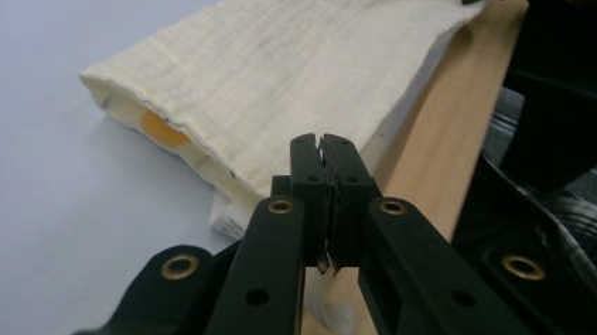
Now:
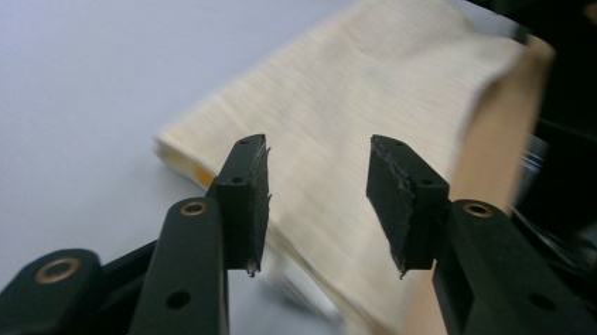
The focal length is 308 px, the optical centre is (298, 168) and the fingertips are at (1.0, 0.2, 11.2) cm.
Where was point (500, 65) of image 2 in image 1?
[471, 13]
